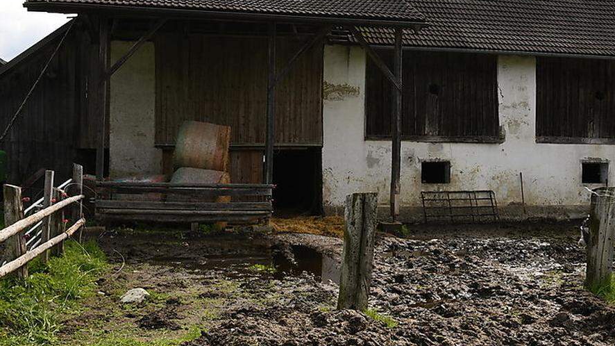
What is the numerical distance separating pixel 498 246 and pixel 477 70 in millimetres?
5966

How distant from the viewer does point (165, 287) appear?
828 cm

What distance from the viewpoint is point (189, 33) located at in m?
15.3

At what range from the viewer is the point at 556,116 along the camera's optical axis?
18.2m

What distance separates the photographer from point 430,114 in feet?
57.3

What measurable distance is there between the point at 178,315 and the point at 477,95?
1253 cm

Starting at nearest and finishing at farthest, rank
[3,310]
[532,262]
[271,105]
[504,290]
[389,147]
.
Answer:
[3,310] → [504,290] → [532,262] → [271,105] → [389,147]

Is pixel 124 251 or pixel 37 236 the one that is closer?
pixel 37 236

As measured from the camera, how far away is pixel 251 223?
45.4 feet

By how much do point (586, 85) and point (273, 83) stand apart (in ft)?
27.6

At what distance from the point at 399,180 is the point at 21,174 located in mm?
7870

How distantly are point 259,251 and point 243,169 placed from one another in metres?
4.17

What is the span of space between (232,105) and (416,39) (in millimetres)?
4415

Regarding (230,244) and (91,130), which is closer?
(230,244)

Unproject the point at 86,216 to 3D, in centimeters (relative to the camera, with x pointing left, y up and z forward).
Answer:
(412, -81, 1423)

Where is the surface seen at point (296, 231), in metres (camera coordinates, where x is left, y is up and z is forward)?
(0.21, -1.07, 14.06)

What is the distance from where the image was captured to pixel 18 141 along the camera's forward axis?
52.1 feet

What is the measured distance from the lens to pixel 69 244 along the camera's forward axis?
1002 centimetres

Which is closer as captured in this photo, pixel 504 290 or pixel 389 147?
pixel 504 290

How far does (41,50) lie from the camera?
52.1 ft

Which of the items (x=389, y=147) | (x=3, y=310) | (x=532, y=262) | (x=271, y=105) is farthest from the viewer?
(x=389, y=147)

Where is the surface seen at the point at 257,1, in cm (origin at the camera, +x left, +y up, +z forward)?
(92, 313, 1395)

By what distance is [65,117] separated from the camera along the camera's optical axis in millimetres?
15965
